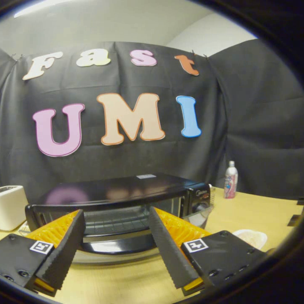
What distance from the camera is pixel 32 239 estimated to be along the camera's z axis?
4.6 cm

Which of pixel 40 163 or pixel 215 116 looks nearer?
pixel 40 163

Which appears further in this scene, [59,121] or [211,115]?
[211,115]

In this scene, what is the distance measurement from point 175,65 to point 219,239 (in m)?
1.141

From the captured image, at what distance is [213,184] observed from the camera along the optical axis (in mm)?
951

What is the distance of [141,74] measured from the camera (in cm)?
74.8

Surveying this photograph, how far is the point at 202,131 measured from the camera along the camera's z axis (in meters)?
0.886

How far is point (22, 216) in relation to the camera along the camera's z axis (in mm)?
286

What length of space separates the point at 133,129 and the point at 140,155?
162mm

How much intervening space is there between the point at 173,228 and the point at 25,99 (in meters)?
0.942

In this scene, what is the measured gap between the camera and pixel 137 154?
2.344 ft

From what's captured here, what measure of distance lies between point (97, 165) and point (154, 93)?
0.576 metres

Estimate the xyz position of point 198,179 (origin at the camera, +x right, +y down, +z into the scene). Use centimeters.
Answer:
(31.3, 20.1, 86.6)

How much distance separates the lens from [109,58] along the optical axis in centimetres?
68.2

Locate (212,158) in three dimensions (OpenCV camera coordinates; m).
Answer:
(0.439, 0.048, 0.933)

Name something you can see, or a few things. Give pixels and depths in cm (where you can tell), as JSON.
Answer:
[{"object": "white plate", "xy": [252, 238]}, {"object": "black toaster oven", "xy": [119, 200], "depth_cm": 17.9}, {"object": "bottle", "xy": [230, 179], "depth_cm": 56.3}, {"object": "white toaster", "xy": [3, 207]}, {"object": "wooden bench", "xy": [252, 211]}]

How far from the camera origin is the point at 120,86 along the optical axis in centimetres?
70.0
